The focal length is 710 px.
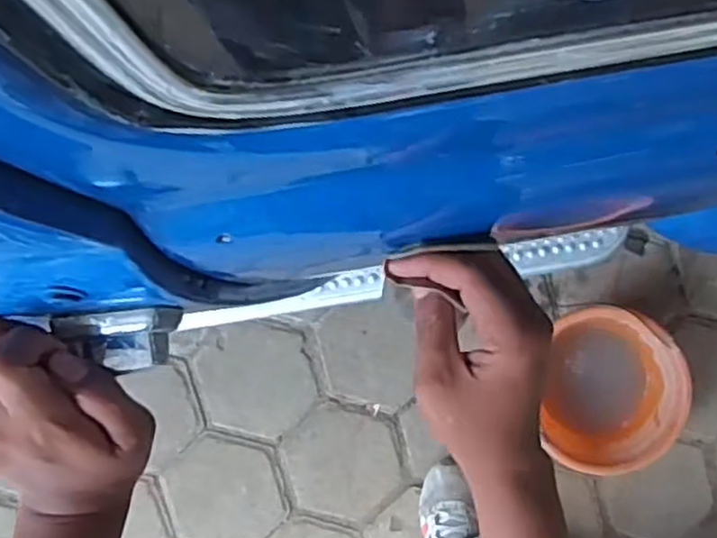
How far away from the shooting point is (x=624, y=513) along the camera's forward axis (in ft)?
3.715

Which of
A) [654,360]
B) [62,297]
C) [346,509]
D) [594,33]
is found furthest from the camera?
[346,509]

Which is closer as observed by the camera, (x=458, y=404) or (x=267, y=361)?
(x=458, y=404)

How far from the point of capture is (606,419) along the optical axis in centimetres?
105.4

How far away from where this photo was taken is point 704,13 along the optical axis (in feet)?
0.676

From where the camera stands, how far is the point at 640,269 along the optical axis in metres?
1.119

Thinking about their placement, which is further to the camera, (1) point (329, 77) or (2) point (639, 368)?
(2) point (639, 368)

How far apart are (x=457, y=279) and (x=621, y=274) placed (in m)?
0.873

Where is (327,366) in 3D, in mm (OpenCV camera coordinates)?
(-48, 161, 1168)

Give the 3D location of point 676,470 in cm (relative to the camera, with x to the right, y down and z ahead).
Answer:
(54.1, 34.2, 112.5)

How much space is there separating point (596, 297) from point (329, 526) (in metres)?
0.586

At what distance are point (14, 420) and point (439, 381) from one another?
195mm

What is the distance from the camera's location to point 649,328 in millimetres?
977

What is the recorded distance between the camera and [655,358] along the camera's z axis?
1.016m

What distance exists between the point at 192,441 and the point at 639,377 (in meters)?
0.726

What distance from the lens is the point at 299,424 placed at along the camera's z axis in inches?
46.17

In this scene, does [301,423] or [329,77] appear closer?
[329,77]

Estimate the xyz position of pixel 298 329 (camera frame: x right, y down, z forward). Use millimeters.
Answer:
(-92, 100, 1160)

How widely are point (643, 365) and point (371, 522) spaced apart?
20.27 inches

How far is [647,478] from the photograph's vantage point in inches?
44.43

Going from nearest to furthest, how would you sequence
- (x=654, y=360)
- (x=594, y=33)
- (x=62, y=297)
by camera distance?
(x=594, y=33), (x=62, y=297), (x=654, y=360)

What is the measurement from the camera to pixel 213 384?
3.880 ft

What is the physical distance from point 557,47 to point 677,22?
0.037m
